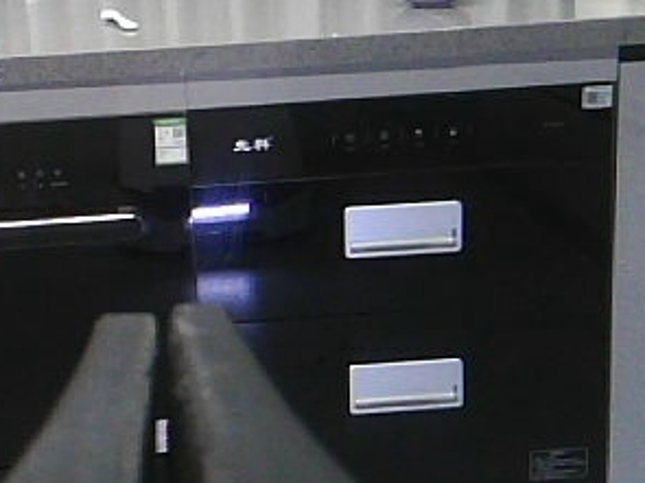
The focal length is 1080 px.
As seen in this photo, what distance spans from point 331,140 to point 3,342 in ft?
1.736

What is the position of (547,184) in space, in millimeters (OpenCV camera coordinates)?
(305, -82, 1564)

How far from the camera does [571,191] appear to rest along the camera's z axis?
5.161 ft

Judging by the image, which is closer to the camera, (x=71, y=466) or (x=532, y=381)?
(x=71, y=466)

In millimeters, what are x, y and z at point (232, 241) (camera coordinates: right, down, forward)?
(-122, 1, 1504)

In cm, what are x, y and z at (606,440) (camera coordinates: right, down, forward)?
(40.3, 28.2, 171.7)

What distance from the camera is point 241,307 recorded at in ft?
5.051

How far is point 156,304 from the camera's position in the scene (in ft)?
4.957

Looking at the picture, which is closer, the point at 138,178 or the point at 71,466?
the point at 71,466

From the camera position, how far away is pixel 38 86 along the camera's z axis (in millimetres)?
1375

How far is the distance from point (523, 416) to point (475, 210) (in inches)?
12.78

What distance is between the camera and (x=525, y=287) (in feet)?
5.285

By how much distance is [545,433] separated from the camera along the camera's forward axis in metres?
1.696

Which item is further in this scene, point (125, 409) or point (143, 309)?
point (143, 309)

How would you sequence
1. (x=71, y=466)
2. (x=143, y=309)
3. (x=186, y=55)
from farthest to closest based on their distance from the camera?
(x=143, y=309)
(x=186, y=55)
(x=71, y=466)

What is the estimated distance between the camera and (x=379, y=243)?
5.074 ft

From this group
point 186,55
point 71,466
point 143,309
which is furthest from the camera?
point 143,309

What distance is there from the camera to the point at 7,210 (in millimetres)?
1424

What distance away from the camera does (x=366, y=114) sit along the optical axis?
147.8cm

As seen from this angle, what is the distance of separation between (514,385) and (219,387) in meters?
1.598

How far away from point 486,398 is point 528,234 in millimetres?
252

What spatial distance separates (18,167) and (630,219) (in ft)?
2.775

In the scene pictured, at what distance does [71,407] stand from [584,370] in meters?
1.633
